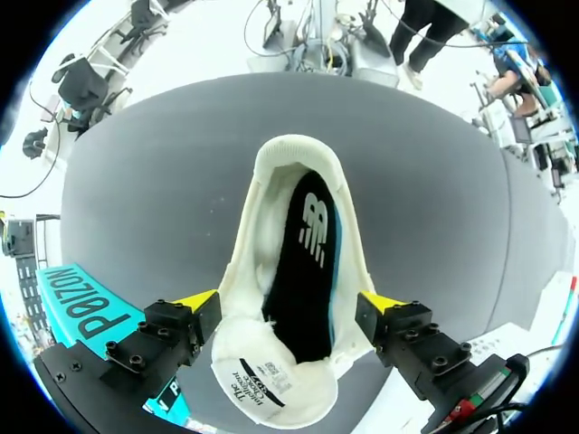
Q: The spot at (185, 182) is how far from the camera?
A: 0.216 m
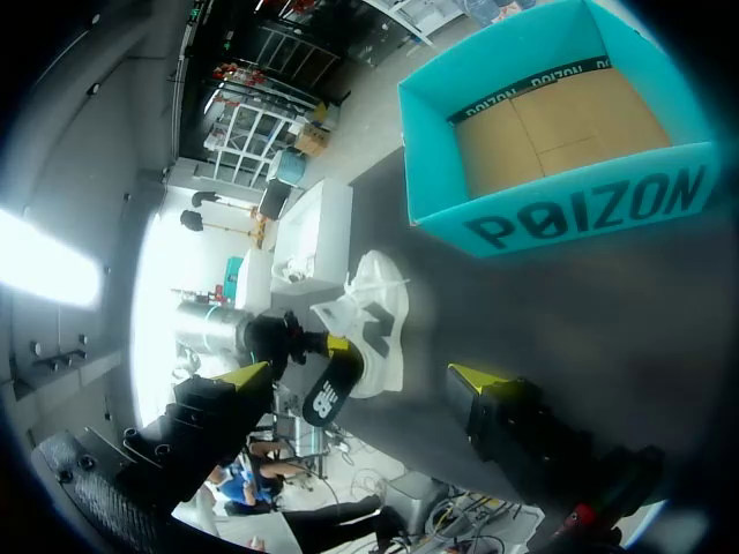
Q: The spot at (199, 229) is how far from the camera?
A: 3.737 m
